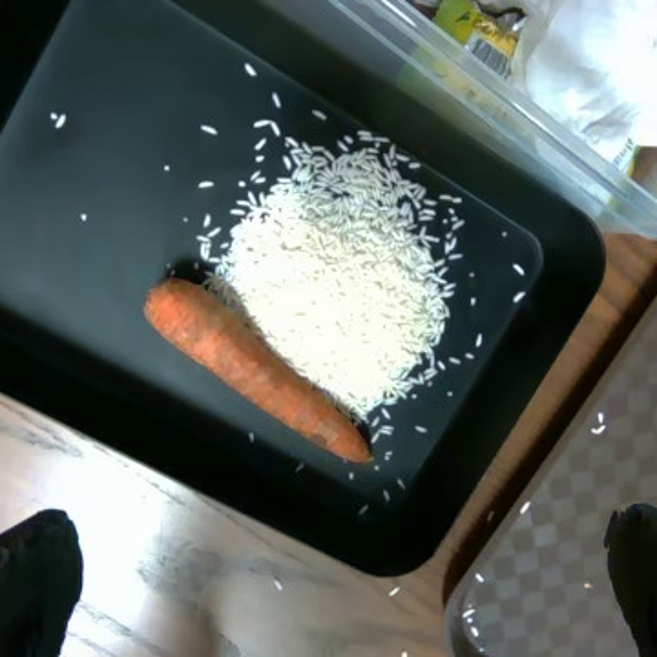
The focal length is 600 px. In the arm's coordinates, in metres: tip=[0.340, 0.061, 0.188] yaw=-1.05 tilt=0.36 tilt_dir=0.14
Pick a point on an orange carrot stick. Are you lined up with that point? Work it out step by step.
Orange carrot stick: pixel (196, 322)
Going straight down, the gripper lands at: (283, 351)
Gap right in the picture ~ -0.038 m
Gap up in the picture ~ 0.016 m
Picture right, in the arm's axes = (cos(yaw), sin(yaw)) = (cos(-1.05), sin(-1.05)) = (0.498, -0.867)
Picture up, in the arm's axes = (-sin(yaw), cos(yaw)) = (0.867, 0.498)
Move = gap right * picture right + gap up * picture up = -0.038 * (0.498, -0.867) + 0.016 * (0.867, 0.498) = (-0.005, 0.041) m
New position = tip + move = (0.340, 0.061) + (-0.005, 0.041) = (0.335, 0.102) m
Distance to move = sqrt((-0.005)**2 + 0.041**2) = 0.041 m
Lined up (within 0.02 m)? 0.041 >= 0.02, so no
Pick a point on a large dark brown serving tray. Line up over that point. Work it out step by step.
Large dark brown serving tray: pixel (26, 230)
Going straight down, the gripper lands at: (283, 351)
Gap right in the picture ~ -0.115 m
Gap up in the picture ~ 0.055 m
Picture right, in the arm's axes = (cos(yaw), sin(yaw)) = (cos(-1.05), sin(-1.05)) = (0.498, -0.867)
Picture up, in the arm's axes = (-sin(yaw), cos(yaw)) = (0.867, 0.498)
Move = gap right * picture right + gap up * picture up = -0.115 * (0.498, -0.867) + 0.055 * (0.867, 0.498) = (-0.010, 0.127) m
New position = tip + move = (0.340, 0.061) + (-0.010, 0.127) = (0.330, 0.188) m
Distance to move = sqrt((-0.010)**2 + 0.127**2) = 0.127 m
Lined up already (within 0.02 m)? 0.127 >= 0.02, so no
